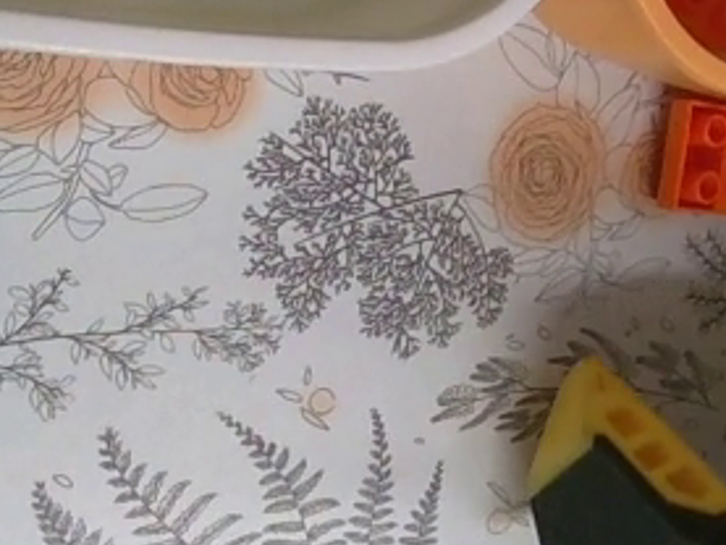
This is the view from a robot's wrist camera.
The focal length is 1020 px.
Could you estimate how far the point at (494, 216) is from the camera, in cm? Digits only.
28.5
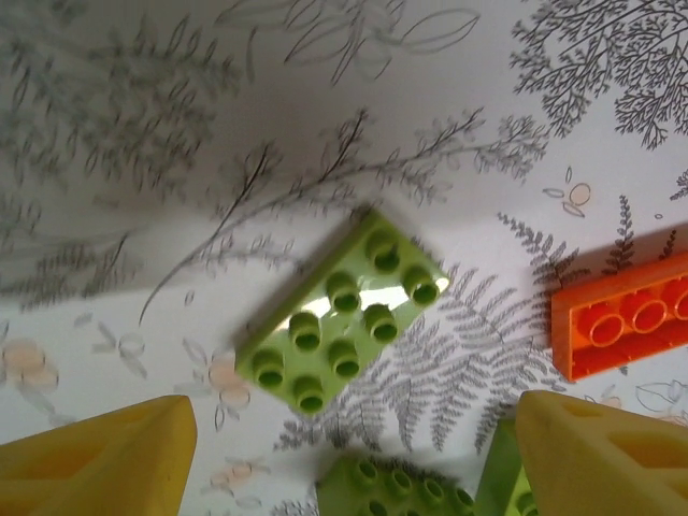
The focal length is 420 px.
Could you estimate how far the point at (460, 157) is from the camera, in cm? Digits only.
12.0
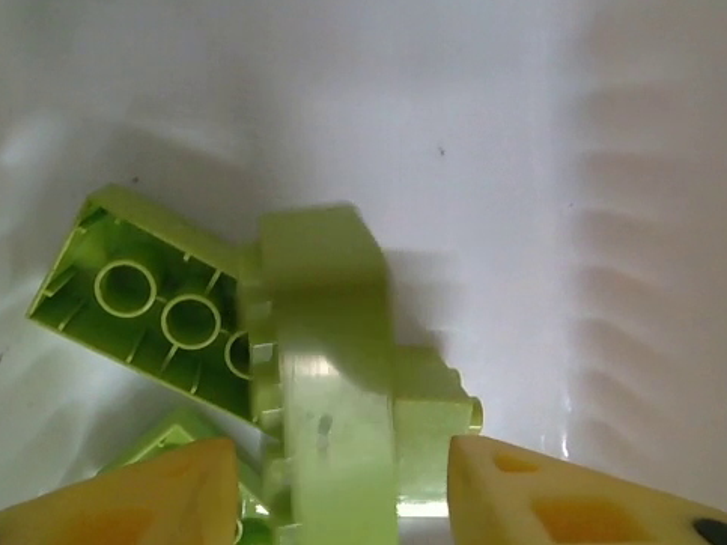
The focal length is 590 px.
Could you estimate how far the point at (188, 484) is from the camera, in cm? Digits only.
7.4
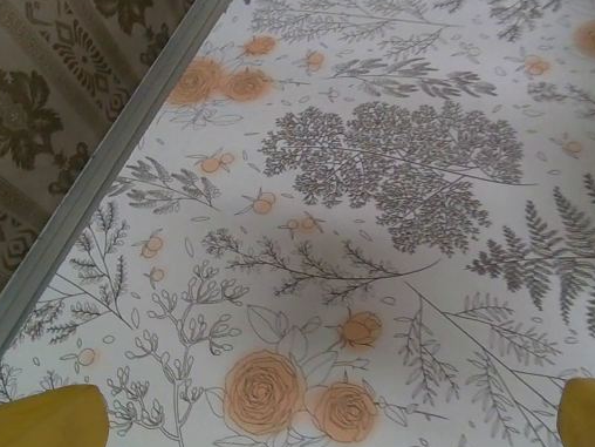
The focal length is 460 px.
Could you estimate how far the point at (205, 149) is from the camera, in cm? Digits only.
29.9
